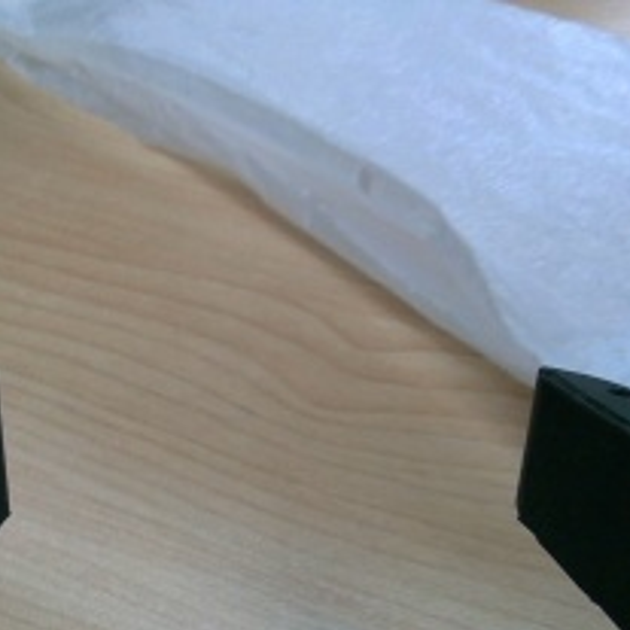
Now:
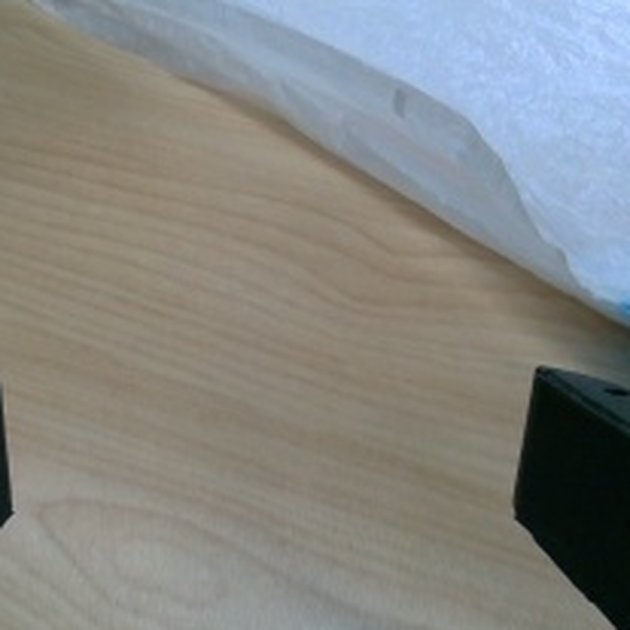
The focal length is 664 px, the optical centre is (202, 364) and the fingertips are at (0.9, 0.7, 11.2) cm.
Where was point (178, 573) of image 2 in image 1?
out of view
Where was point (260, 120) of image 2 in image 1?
[227, 192]
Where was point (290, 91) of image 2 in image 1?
[256, 164]
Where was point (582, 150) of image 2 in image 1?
[566, 221]
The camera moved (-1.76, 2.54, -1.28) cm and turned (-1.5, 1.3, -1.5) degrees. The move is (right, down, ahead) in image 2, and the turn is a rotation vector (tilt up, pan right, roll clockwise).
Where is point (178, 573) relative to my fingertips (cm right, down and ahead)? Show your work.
Same point in image 1: out of view, so can't triangulate
Depth by eye ~ 13.6 cm
Right of the camera = (x - centre x) * depth / focal length = (178 - 202) * 13.6 / 664 = -0.5 cm
Down from the camera = (y - centre y) * depth / focal length = (573 - 364) * 13.6 / 664 = 4.3 cm
Offset = (right, down, depth) - fingertips = (-0.5, 4.3, 13.6) - (0.9, 0.7, 11.2) = (-1.4, 3.6, 2.4) cm
Would closing now pinch that exact spot? no
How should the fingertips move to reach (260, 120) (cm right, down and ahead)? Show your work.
Same point in image 1: (227, 192)
Lens distortion: small
With the camera's turn undone = (227, 192) rotated by (1.5, -1.3, 1.5) degrees = (217, 174)
Parallax in y = 174 - 120 = 54 px
Pixels from centre = 174 - 364 = -190 px
Depth = (focal length * move down - pixels from centre * move ahead) / parallax = (664 * 2.54 - (-190) * (-1.28)) / 54 = (1686.56 - 243.2) / 54 = 1443.36 / 54 = 26.7 cm
Right of the camera = (x - centre x) * depth / focal length = (260 - 202) * 26.7 / 664 = 2.3 cm
Down from the camera = (y - centre y) * depth / focal length = (120 - 364) * 26.7 / 664 = -9.8 cm
Offset = (right, down, depth) - fingertips = (2.3, -9.8, 26.7) - (0.9, 0.7, 11.2) = (1.4, -10.5, 15.5) cm
Would closing now pinch that exact spot? no
